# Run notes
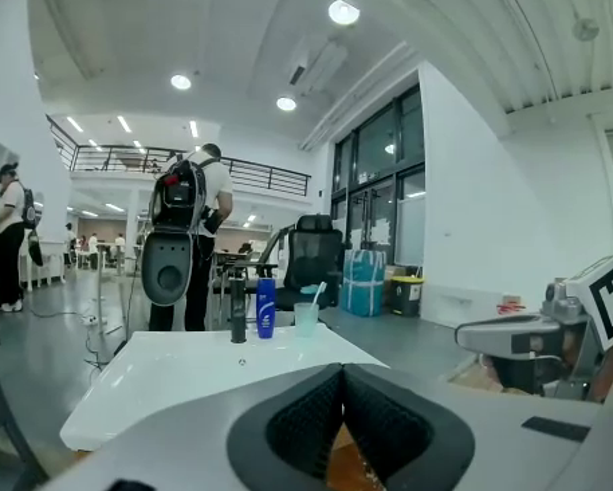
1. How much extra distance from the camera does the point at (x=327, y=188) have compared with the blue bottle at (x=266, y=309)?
5.31 m.
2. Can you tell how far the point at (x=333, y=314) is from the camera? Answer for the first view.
2.52 m.
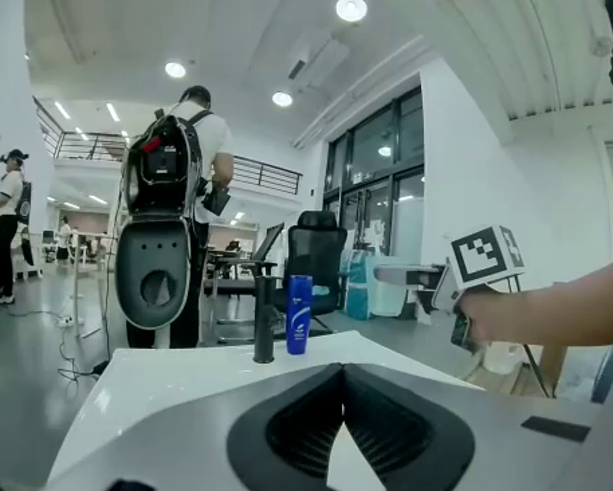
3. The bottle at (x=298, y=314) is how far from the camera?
0.43 m.
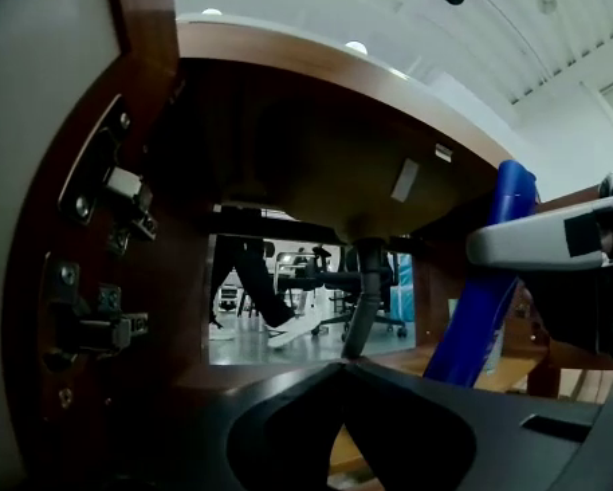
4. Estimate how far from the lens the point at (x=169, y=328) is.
0.23 m.
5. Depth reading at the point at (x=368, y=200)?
0.28 m.
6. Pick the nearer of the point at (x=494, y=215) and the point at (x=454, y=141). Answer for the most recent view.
The point at (x=494, y=215).
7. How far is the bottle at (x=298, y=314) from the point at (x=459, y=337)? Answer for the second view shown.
0.32 m.
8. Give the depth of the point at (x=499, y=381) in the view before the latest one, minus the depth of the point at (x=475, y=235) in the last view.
0.77 m.
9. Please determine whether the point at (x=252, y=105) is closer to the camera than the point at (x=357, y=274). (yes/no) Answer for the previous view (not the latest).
No.
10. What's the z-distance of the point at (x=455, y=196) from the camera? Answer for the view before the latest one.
2.25 m.
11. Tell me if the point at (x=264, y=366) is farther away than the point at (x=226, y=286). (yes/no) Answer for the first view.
No.
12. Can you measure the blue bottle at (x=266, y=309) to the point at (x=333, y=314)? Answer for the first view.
2.13 m.
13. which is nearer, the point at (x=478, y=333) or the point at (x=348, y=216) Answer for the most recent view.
The point at (x=478, y=333).
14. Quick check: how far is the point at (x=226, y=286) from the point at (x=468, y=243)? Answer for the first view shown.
2.71 m.
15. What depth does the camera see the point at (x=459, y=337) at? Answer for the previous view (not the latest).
0.21 m.
